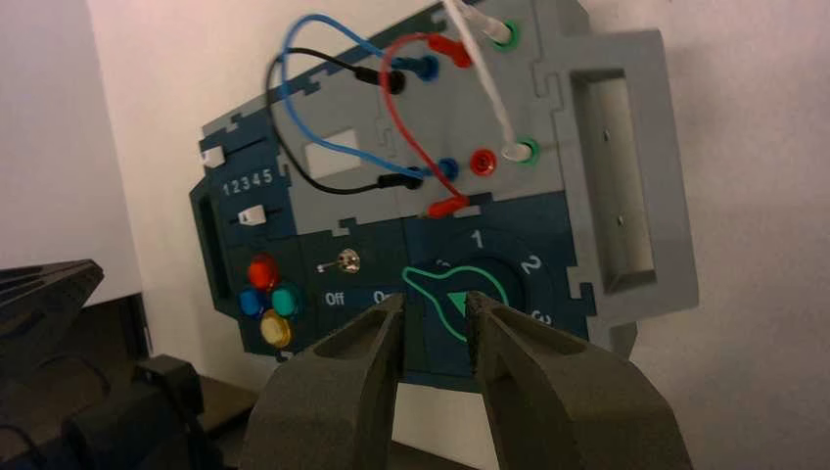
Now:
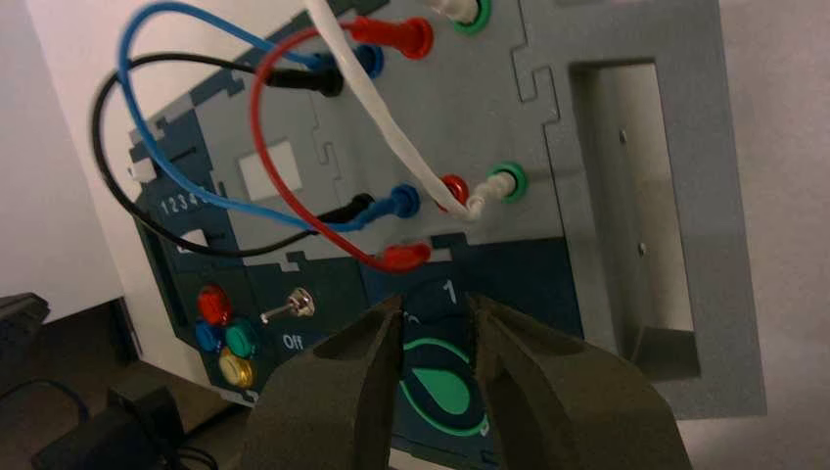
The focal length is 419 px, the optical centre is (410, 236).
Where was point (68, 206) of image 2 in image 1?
[103, 203]
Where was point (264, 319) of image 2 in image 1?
[321, 270]
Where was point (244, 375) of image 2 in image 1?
[282, 336]
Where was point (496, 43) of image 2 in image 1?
[521, 58]
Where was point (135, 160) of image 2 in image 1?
[204, 149]
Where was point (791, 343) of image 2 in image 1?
[730, 295]
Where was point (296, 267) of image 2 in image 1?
[346, 232]
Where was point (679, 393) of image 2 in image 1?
[642, 292]
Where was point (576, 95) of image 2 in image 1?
[574, 93]
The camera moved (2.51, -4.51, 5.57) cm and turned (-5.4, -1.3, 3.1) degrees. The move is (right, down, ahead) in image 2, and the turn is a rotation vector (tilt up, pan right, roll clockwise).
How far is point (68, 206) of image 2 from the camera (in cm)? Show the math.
Same point in image 1: (103, 203)
Lens distortion: small
Corrected for the turn = (103, 203) rotated by (5.4, 1.3, -3.1) degrees = (112, 180)
Parallax in x = 112 - 68 = 44 px
Pixels from centre = 112 - 410 = -298 px
Depth = (focal length * move right - pixels from centre * move ahead) / parallax = (419 * 2.51 - (-298) * 5.57) / 44 = (1051.69 - (-1659.86)) / 44 = 2711.55 / 44 = 61.6 cm
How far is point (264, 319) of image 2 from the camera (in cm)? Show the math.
Same point in image 1: (321, 270)
Lens distortion: small
Corrected for the turn = (321, 270) rotated by (5.4, 1.3, -3.1) degrees = (332, 235)
Parallax in y = 235 - 319 = -84 px
Pixels from centre = 235 - 236 = -1 px
Depth = (focal length * move down - pixels from centre * move ahead) / parallax = (419 * (-4.51) - (-1) * 5.57) / (-84) = (-1889.69 - (-5.57)) / (-84) = -1884.12 / (-84) = 22.4 cm
